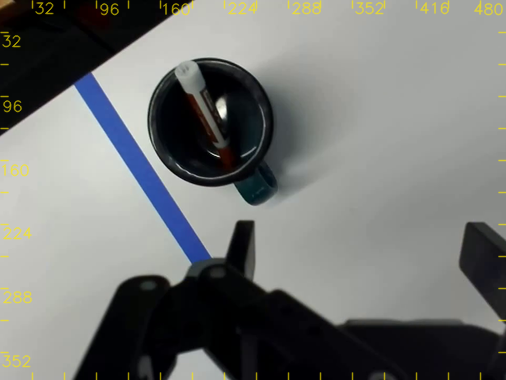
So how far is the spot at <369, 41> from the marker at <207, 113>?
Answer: About 0.178 m, straight-line.
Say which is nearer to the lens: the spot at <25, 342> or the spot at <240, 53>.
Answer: The spot at <240, 53> is in front.
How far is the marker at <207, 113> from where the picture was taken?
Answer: It's roughly 0.327 m from the lens.
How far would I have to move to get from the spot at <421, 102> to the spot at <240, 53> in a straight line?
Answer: About 0.188 m.
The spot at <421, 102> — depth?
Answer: 0.373 m from the camera.
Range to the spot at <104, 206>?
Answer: The camera is 0.448 m from the spot at <104, 206>.
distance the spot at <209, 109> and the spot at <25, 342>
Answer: 0.394 m
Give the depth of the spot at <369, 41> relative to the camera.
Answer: Close to 0.371 m.
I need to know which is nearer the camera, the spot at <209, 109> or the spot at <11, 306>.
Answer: The nearer one is the spot at <209, 109>.
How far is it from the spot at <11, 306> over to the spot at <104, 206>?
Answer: About 0.181 m apart.
